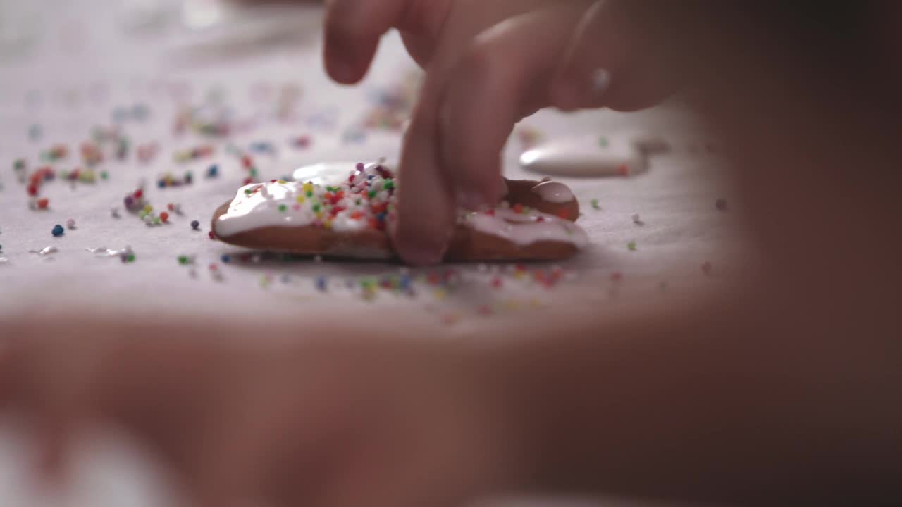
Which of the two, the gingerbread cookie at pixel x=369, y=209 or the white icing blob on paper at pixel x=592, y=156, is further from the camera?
white icing blob on paper

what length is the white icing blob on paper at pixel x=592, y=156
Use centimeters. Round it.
4

